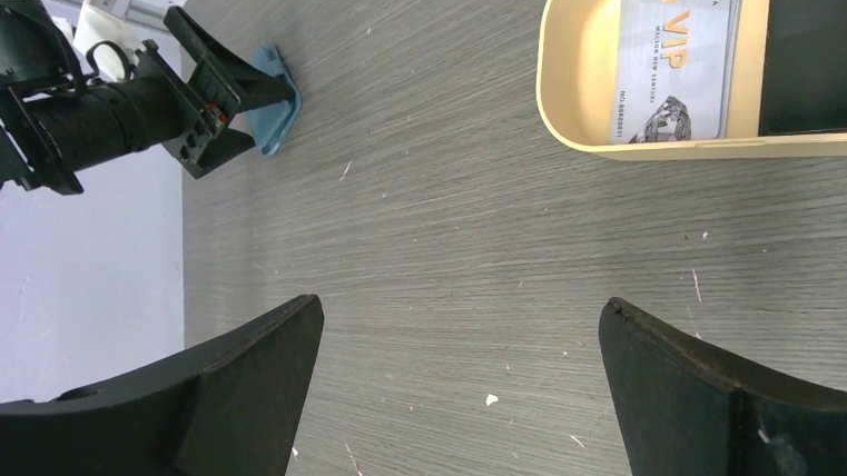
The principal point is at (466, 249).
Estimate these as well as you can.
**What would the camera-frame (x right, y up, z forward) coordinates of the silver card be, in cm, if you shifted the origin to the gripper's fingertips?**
(10.7, 12.0, 8.6)

